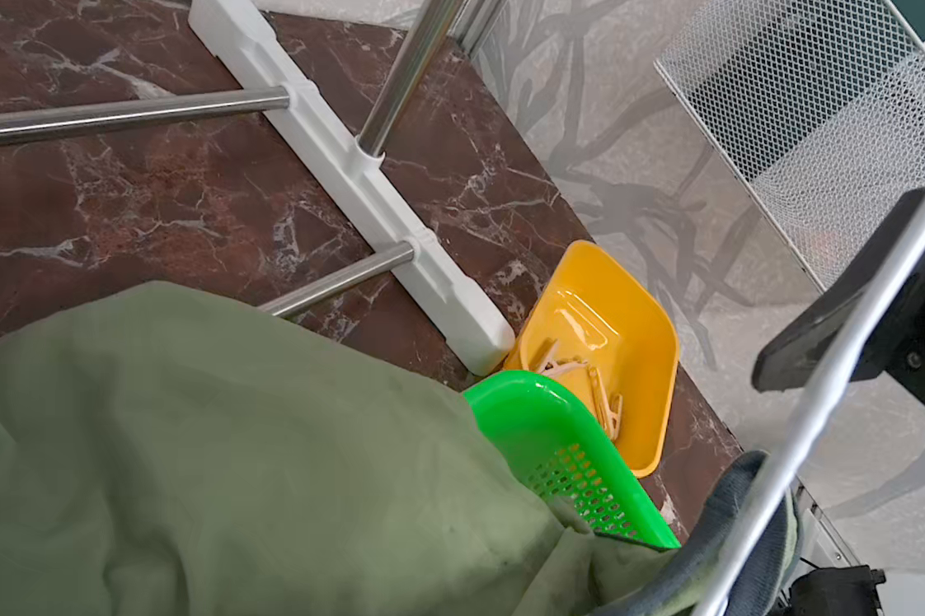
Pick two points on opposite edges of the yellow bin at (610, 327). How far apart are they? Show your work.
True size ≈ 17.4 cm
Edges: (540, 298), (670, 404)
Size in the image = √((670 - 540)² + (404 - 298)²) = 168 px
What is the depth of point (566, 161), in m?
0.811
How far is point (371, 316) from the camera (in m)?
0.459
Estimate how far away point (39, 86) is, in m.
0.375
